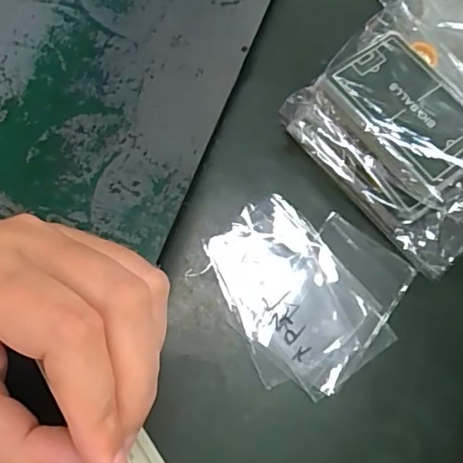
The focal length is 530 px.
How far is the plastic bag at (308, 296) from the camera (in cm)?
29.2
